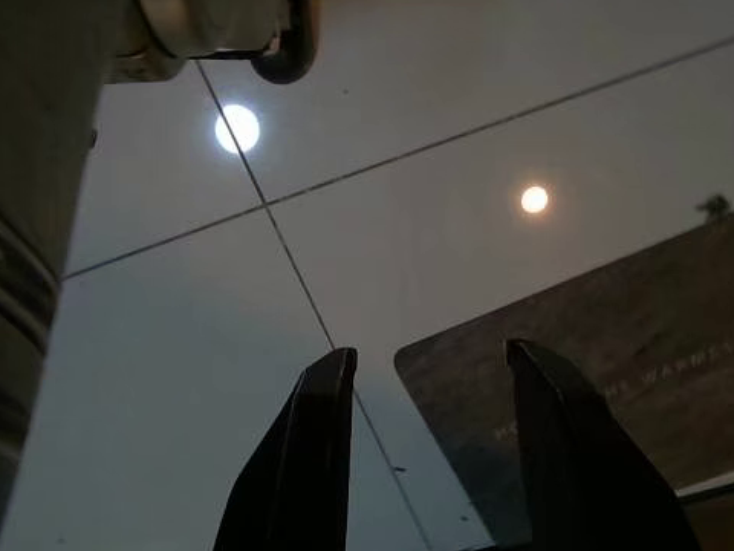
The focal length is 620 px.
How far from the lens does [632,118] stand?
1.913 ft

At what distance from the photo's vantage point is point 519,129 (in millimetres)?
587

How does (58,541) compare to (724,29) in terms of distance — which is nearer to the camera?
(724,29)

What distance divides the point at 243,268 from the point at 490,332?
0.281 m

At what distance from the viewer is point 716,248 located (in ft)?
2.134

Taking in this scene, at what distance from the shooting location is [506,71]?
1.838 feet

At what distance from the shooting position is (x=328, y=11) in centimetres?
53.6

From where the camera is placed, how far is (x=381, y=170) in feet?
1.988

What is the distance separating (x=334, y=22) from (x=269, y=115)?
0.340 feet

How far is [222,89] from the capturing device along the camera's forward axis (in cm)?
57.4

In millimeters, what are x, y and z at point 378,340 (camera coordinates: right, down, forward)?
(13, 73, 701)

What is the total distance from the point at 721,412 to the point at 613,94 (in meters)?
0.434

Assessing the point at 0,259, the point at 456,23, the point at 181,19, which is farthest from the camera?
the point at 456,23

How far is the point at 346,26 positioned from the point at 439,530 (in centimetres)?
65.2

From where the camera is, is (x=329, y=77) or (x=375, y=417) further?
(x=375, y=417)

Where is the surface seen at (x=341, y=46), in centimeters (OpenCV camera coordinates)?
(-2.2, -20.3, 55.0)

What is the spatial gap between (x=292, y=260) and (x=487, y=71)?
0.270m

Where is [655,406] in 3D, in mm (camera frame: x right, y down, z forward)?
(351, 159, 744)

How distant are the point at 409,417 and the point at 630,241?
1.074 feet

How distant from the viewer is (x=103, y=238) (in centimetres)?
64.5

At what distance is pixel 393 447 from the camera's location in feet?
2.559

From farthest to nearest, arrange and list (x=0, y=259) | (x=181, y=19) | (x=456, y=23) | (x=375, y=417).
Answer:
1. (x=375, y=417)
2. (x=456, y=23)
3. (x=181, y=19)
4. (x=0, y=259)

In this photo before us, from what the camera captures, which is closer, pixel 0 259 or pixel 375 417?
pixel 0 259
